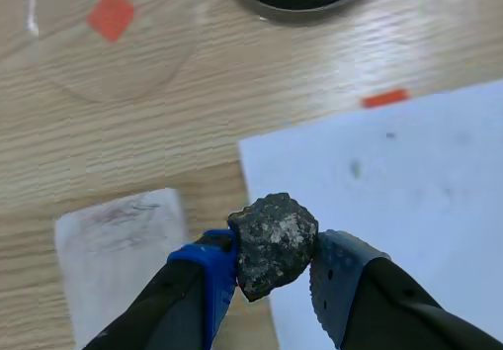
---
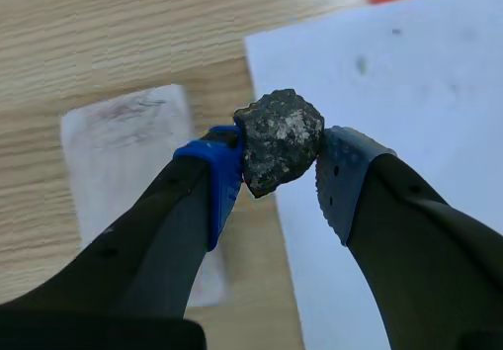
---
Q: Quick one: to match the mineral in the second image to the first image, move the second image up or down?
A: down
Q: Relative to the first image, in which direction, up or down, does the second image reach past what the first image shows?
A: down
